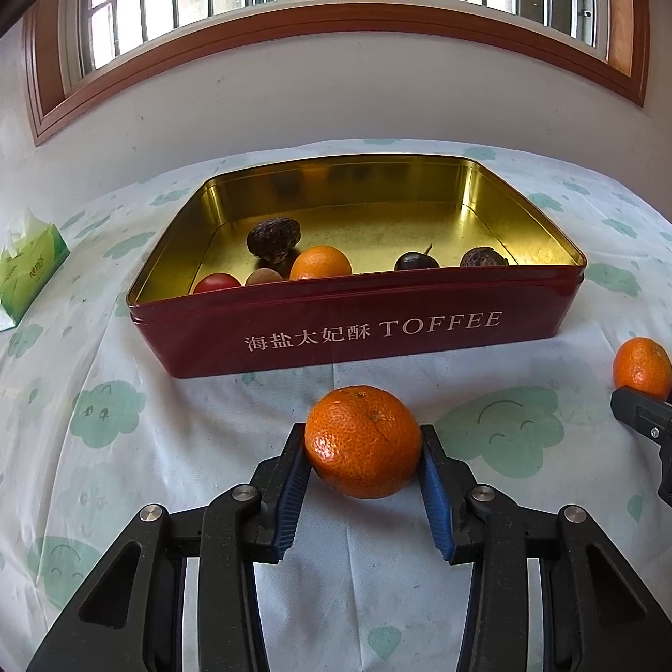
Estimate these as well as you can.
[request] If you read the image row by row starting at the bottom edge, which of the red fruit at pixel (218, 280) or the orange at pixel (364, 439) comes up first?
[reply] The orange.
[request] Which way should the red fruit at pixel (218, 280) be pushed to move it toward the middle of the photo, left or right?
[reply] Right.
[request] Which direction, left or right from the camera's perspective, does the red fruit at pixel (218, 280) travel if someone pushes it directly away from the orange at pixel (364, 439)?
[reply] Left.
[request] Suppose the image is rotated 180 degrees. Which of the dark wrinkled fruit at pixel (275, 237) or the orange at pixel (364, 439) would end up nearer the top edge?
[reply] The orange.
[request] Leaving out the nearer of the orange at pixel (364, 439) and the dark wrinkled fruit at pixel (275, 237) to the camera, is the dark wrinkled fruit at pixel (275, 237) the one left?
[reply] Yes.
